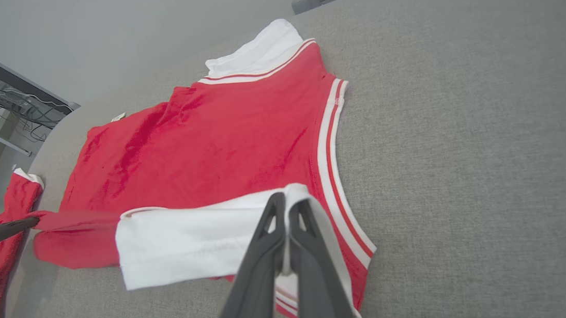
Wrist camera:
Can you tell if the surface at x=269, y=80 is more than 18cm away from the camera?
yes

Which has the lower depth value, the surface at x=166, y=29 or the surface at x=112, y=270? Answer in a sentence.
Of the surface at x=166, y=29 and the surface at x=112, y=270, the lower depth value goes to the surface at x=112, y=270.

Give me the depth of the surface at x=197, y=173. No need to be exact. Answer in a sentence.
The z-distance from the camera to the surface at x=197, y=173 is 26cm.

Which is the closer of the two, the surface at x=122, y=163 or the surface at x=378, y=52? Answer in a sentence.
Of the surface at x=122, y=163 and the surface at x=378, y=52, the shallower in depth is the surface at x=378, y=52.

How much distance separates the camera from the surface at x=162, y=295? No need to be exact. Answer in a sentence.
The range from the camera to the surface at x=162, y=295 is 22cm.

